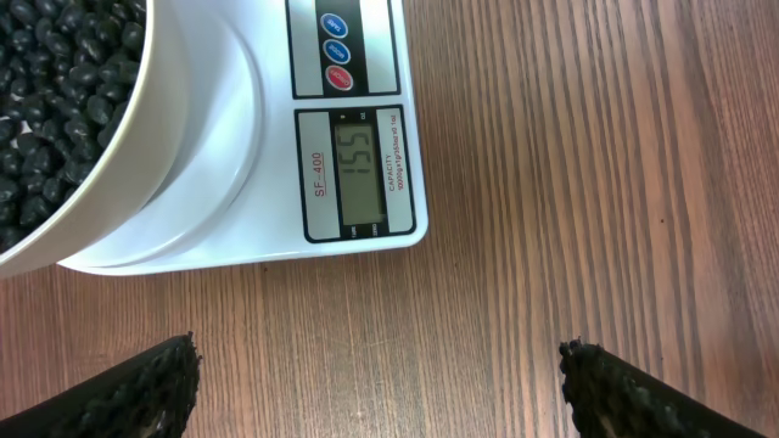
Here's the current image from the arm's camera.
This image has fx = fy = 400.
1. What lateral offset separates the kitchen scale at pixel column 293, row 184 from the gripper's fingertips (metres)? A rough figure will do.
0.05 metres to the left
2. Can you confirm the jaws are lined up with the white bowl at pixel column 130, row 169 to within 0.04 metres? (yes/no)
no
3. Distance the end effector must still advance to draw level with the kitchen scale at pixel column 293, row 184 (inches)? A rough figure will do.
4 inches
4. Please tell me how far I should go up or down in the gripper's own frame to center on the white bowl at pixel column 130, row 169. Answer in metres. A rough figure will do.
0.03 metres up
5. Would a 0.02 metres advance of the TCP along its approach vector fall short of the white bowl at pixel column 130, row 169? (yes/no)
yes
